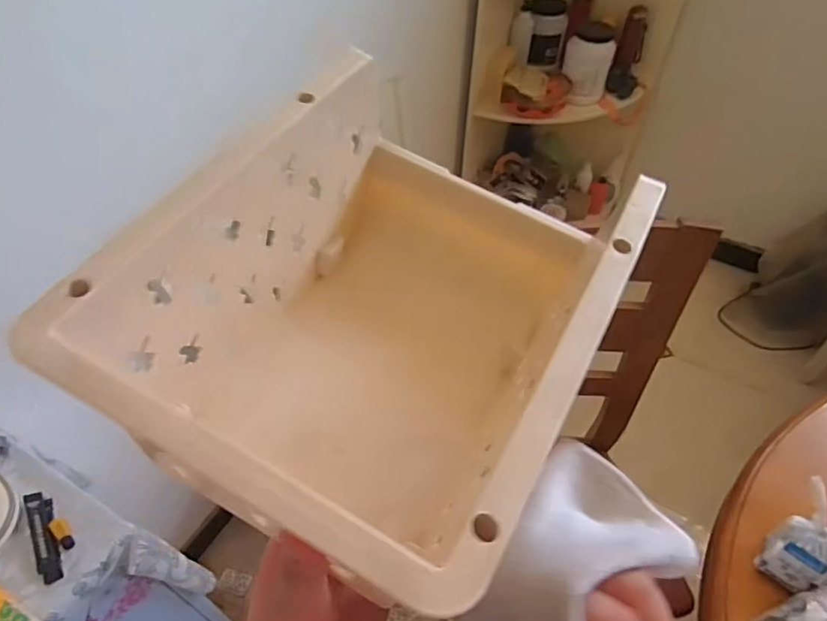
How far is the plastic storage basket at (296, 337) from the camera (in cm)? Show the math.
Edges: (19, 316), (507, 547)
Real size ≈ 28.6 cm
Size in pixels = √((507 − 19)² + (547 − 316)²) = 540 px
Focal length ≈ 550 px
Depth = focal length × real size ÷ size in pixels = 550 × 28.6 ÷ 540 = 29.1 cm
